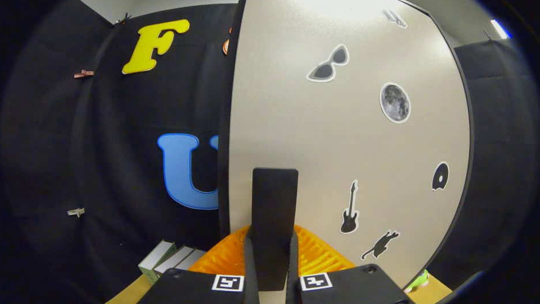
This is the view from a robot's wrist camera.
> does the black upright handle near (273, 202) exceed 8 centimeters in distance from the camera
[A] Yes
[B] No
[A] Yes
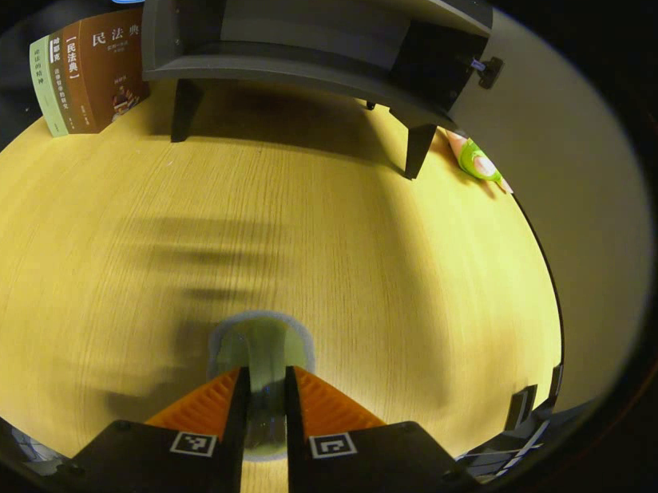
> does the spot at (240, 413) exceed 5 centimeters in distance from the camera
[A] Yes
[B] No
[A] Yes
